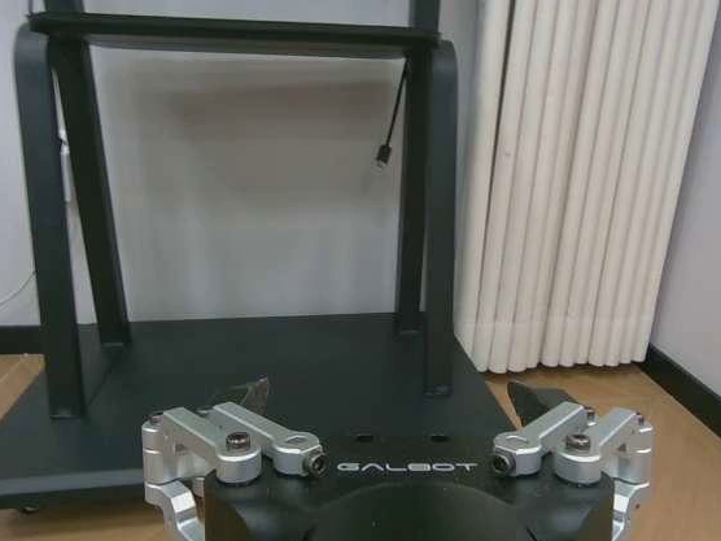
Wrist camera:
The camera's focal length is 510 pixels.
Pixel (219, 110) lies at roughly 0.900 meters from the camera.
Pixel (232, 101) and pixel (49, 39) are 0.313 meters apart.
Looking at pixel (232, 101) and pixel (49, 39), what sits nearer the lens is pixel (49, 39).
The camera sees pixel (5, 389) at a depth of 0.900 meters.
